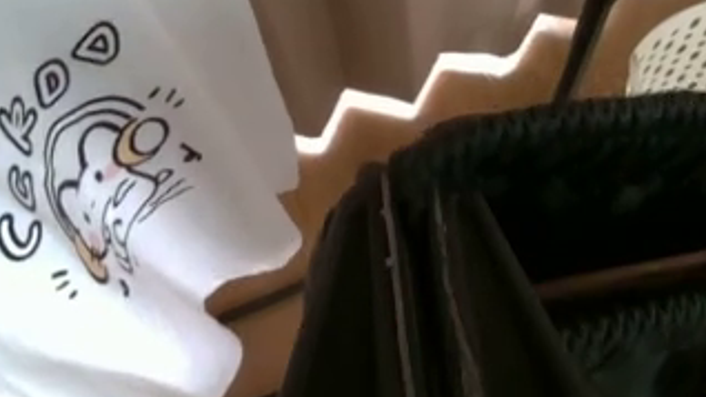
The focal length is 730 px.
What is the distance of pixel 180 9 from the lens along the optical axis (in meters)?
0.566

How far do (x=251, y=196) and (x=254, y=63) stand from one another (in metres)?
0.148

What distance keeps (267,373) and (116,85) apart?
757 millimetres

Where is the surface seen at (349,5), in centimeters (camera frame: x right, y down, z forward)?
(-0.4, -30.4, 115.2)

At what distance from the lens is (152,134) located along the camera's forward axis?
1.950 feet

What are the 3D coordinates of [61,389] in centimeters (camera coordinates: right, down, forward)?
(-21.8, 14.3, 52.9)

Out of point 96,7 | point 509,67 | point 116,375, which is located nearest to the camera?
point 96,7

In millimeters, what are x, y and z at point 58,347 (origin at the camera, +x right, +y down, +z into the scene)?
(-217, 110, 525)

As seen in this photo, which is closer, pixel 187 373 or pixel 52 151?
pixel 52 151

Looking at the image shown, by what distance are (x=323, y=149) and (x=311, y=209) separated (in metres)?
0.123

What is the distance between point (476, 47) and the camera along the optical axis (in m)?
1.376

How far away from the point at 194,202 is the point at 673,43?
0.743m

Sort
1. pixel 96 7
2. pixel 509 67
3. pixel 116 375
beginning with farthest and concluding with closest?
pixel 509 67, pixel 116 375, pixel 96 7

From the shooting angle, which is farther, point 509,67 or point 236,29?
point 509,67

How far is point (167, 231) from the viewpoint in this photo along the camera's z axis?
72.1cm

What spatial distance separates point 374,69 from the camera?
133.5cm

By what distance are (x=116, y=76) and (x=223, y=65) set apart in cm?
14.9

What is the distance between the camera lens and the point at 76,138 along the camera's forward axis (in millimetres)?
528

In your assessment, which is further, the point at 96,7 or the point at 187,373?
the point at 187,373

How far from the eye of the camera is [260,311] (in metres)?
1.235

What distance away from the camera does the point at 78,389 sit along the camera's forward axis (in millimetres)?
555

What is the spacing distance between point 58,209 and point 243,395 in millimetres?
734

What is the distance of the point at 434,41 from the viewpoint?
130.9 centimetres
